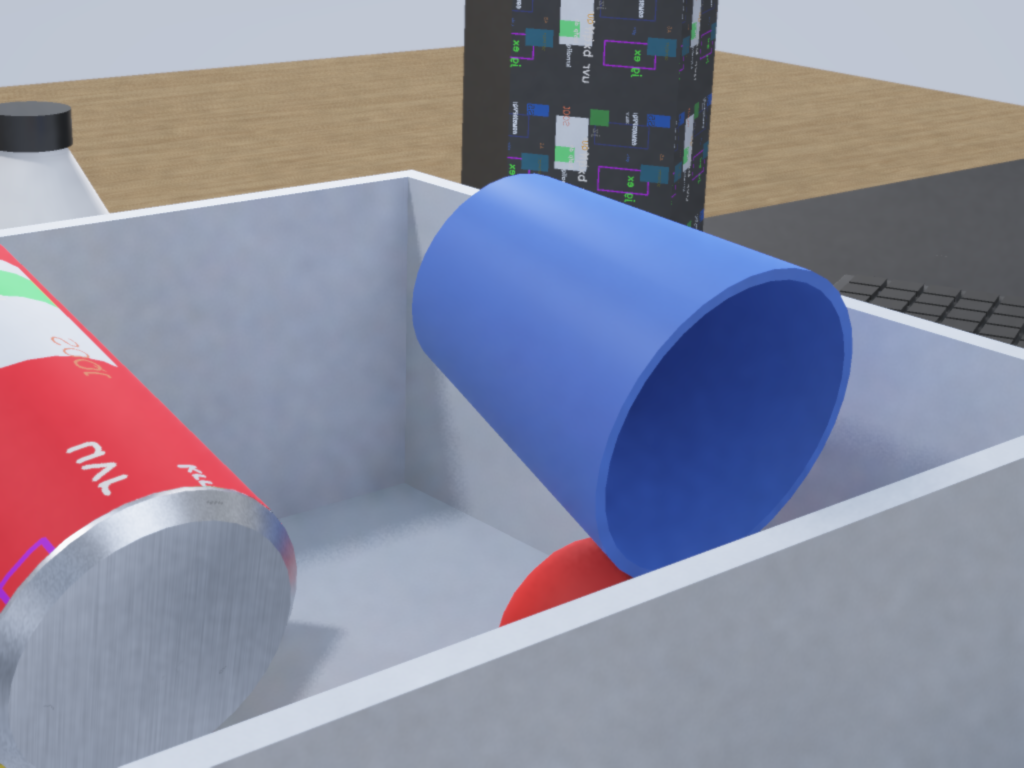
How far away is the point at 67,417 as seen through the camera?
321 mm

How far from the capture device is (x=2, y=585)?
298 millimetres

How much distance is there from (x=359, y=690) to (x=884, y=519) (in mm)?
124

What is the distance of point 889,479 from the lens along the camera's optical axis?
47.7 centimetres

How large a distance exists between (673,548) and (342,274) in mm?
214

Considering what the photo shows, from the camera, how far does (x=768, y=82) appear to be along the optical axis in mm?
5624

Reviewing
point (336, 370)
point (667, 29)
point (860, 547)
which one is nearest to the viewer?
point (860, 547)

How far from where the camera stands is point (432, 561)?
0.589 metres

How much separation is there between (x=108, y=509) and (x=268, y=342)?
297mm

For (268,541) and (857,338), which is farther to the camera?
(857,338)

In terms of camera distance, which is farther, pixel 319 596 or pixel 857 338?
pixel 319 596

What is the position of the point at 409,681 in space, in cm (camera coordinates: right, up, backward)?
(-1.6, -4.6, -27.1)

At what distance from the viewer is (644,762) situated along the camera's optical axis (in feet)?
1.026

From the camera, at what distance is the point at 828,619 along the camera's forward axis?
1.113ft

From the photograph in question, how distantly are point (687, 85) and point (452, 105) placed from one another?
14.407 feet

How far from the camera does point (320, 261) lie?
601 millimetres

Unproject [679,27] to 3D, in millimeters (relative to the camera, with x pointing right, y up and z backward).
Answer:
(67, 143, -697)
